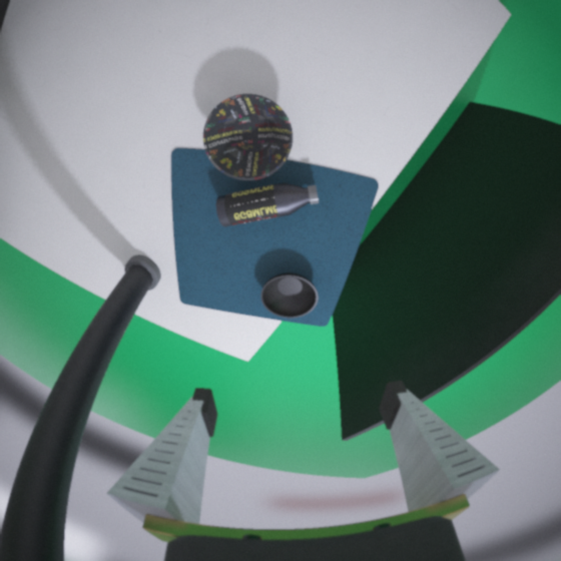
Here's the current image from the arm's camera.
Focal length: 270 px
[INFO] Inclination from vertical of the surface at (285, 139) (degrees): 28
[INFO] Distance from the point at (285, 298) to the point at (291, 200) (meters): 0.25
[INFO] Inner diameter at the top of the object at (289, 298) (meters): 0.11
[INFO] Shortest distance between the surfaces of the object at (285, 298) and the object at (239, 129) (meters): 0.20
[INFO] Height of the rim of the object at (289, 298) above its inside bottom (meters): 0.04
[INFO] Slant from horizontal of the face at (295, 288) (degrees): 1
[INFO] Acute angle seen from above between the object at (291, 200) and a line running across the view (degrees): 12
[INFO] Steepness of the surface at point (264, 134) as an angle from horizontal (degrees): 0
